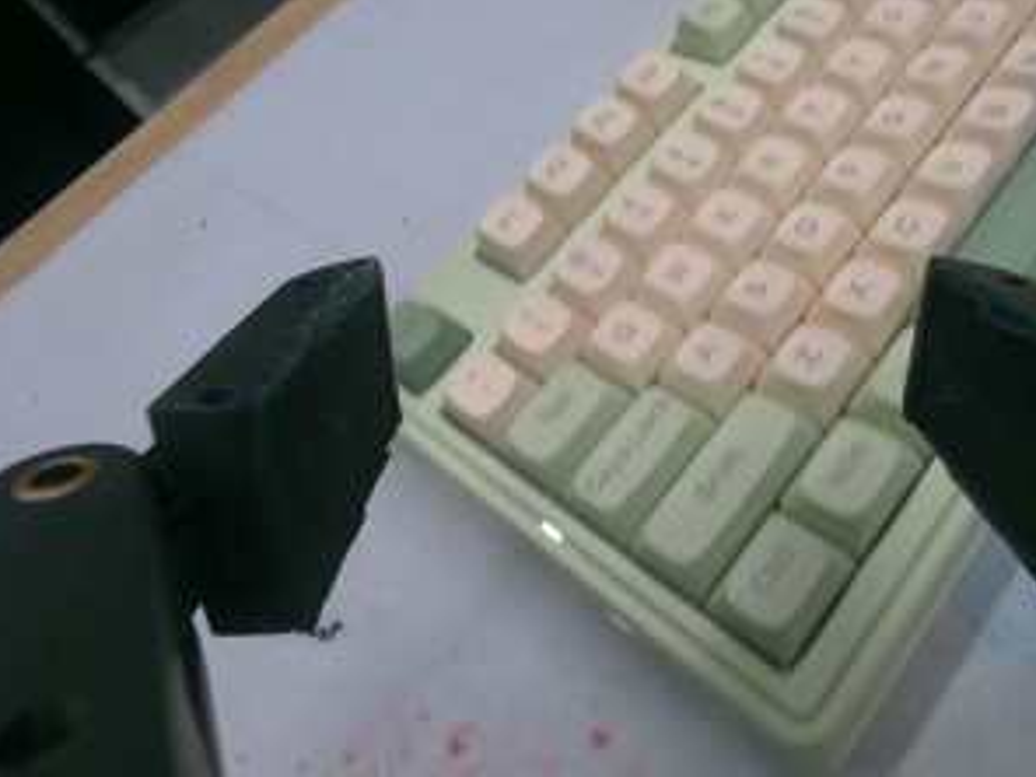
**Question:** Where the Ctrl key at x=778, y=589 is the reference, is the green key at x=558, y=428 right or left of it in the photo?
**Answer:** left

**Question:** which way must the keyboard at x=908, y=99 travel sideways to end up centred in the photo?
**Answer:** left

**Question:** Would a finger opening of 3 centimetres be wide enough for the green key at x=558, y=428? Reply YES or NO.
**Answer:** YES

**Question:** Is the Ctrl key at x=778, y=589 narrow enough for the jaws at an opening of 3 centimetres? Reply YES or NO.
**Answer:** YES

